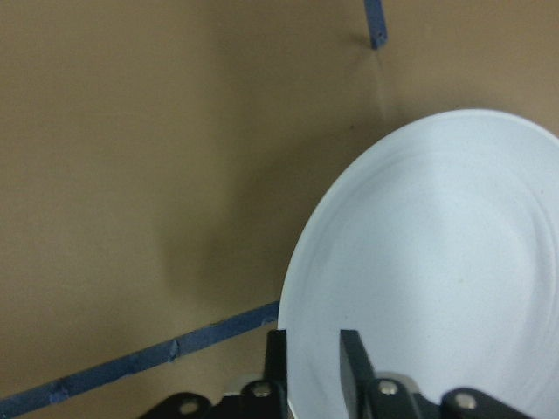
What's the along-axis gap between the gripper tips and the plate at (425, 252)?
6.3cm.
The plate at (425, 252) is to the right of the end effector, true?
Yes.
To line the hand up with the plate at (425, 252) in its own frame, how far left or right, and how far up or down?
6.5cm to the right, 2.8cm up.
